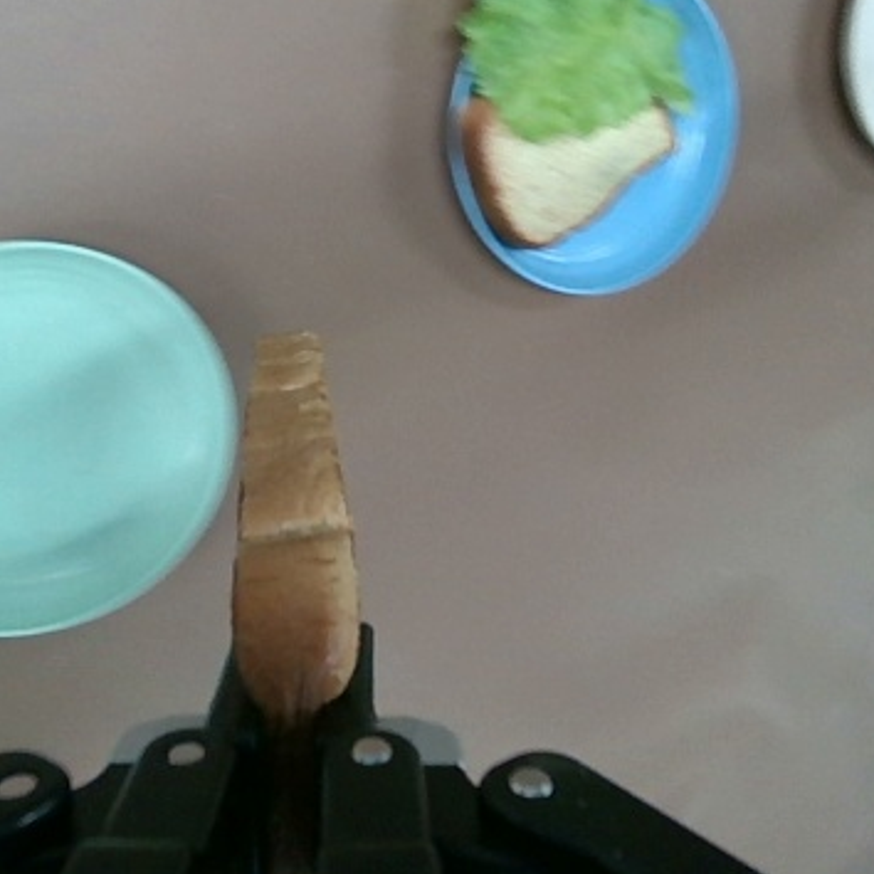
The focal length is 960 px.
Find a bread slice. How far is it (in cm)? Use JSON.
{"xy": [541, 191], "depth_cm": 53.3}
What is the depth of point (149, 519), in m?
0.511
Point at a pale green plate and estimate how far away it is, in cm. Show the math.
Location: (11, 440)
Opposite edges: (11, 243), (11, 633)
Size in the image = 633 − 243 = 390 px
Actual size ≈ 19.8 cm
Distance from the camera = focal length × actual size ÷ size in the image = 960 × 19.8 ÷ 390 = 48.7 cm
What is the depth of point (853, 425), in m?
0.736
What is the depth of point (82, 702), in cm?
52.5
